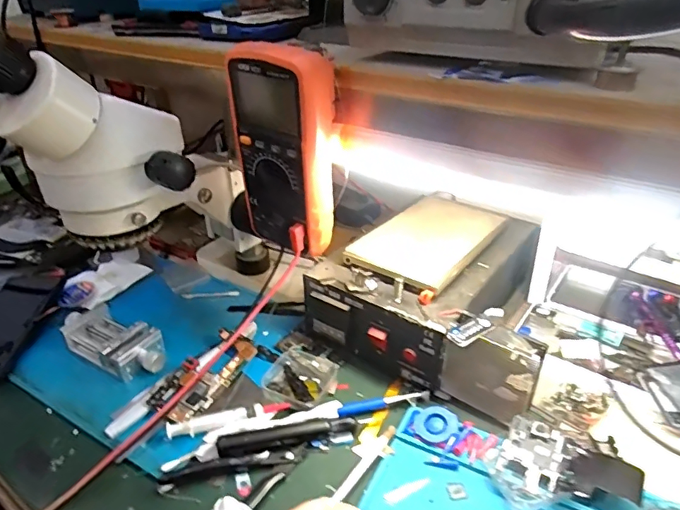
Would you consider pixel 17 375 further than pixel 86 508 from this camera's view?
Yes

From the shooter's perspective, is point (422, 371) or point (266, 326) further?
point (266, 326)

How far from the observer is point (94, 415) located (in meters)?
0.480

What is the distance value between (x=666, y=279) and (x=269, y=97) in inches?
17.86

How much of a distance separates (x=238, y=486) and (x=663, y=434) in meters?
0.380

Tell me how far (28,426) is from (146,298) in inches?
7.78

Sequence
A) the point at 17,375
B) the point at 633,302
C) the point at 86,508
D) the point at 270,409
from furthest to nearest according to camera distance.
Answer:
the point at 633,302
the point at 17,375
the point at 270,409
the point at 86,508

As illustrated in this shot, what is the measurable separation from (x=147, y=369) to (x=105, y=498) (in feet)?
0.453

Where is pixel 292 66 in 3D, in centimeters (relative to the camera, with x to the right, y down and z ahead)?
(-3.5, -13.8, 36.7)

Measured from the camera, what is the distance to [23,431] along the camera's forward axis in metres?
0.475

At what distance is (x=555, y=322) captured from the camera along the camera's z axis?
0.593m

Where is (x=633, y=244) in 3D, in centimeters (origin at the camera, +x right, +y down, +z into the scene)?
(31.8, -1.1, 54.6)

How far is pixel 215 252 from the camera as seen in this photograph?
2.356ft

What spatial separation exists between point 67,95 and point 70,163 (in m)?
0.062

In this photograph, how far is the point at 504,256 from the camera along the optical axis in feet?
1.840

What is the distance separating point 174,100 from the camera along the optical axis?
3.398ft

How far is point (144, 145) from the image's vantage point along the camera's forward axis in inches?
16.97

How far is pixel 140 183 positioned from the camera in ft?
1.467

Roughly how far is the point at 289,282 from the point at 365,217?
0.615 ft

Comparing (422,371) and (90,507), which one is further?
(422,371)

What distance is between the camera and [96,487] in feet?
1.336

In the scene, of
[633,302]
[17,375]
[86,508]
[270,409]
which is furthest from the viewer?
[633,302]

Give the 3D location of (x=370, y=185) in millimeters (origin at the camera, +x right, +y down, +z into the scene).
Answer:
(41, -94, 675)
